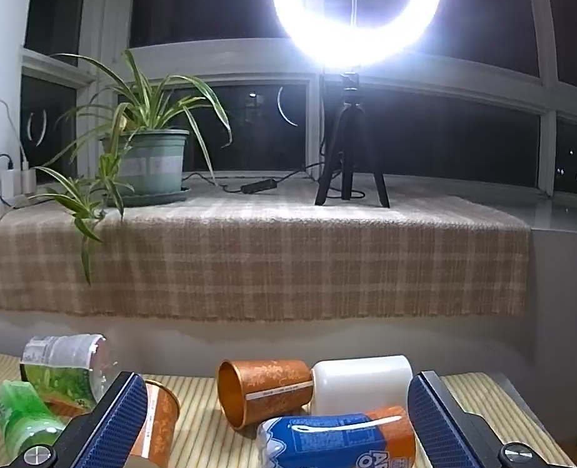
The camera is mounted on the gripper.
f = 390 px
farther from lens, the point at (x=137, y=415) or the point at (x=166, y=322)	The point at (x=166, y=322)
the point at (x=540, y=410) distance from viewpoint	53.8 cm
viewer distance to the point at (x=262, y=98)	118.3 cm
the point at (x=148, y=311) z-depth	47.4 cm
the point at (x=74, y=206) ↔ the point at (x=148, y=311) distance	16.9 cm
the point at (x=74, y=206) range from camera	39.5 cm
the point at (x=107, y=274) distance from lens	46.0 cm
